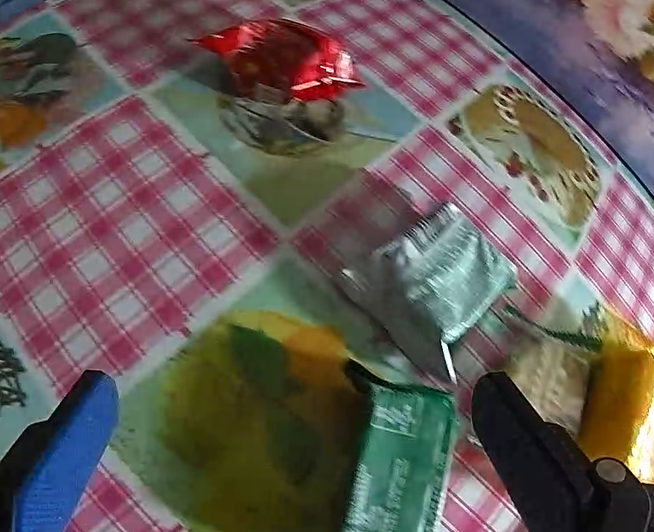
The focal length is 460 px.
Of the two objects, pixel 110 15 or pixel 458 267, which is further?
pixel 110 15

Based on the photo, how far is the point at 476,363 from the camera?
208 millimetres

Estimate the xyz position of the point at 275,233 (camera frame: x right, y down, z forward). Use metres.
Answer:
(-0.024, -0.015, 0.208)

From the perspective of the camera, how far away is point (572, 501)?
0.065 meters

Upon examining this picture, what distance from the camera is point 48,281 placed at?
0.172 meters

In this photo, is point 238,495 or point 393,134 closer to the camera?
point 238,495

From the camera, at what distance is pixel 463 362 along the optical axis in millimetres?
206

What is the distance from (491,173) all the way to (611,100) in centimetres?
15.0

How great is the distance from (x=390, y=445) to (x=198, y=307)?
0.316ft

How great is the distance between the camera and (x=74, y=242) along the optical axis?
7.16 inches

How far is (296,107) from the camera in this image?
24.2cm

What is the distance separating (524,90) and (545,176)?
8.1 centimetres

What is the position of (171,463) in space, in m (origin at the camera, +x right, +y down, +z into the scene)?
(-0.059, 0.078, 0.158)

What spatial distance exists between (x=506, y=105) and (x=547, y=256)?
0.117m

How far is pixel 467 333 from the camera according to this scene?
0.212 metres

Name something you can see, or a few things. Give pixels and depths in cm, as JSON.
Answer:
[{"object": "silvery-green packet", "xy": [429, 287], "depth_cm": 18.5}, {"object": "red foil snack", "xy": [283, 58], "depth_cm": 20.9}, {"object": "dark green packet", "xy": [393, 479], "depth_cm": 15.3}, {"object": "checked tablecloth", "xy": [118, 259], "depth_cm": 18.4}]

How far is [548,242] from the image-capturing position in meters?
0.248

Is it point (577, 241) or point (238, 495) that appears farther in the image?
point (577, 241)
